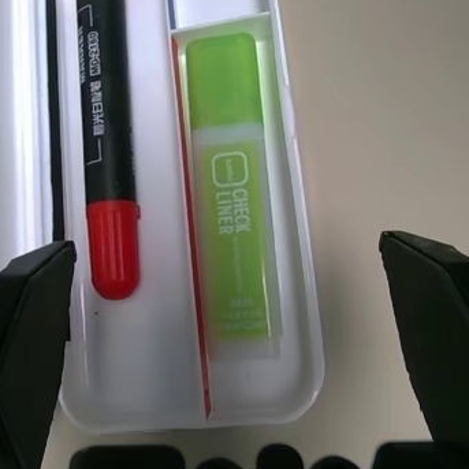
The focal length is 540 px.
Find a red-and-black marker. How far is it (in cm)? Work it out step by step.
Pixel: (101, 181)
Edges: (83, 133), (130, 130)
Size in pixels = √((130 − 83)² + (133 − 130)²) = 47 px
Real size ≈ 1.6 cm
Distance from the camera = focal length × real size / size in pixels = 540 × 1.6 / 47 = 18.4 cm
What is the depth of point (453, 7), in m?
0.19
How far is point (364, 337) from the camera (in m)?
0.17
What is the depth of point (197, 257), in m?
0.18
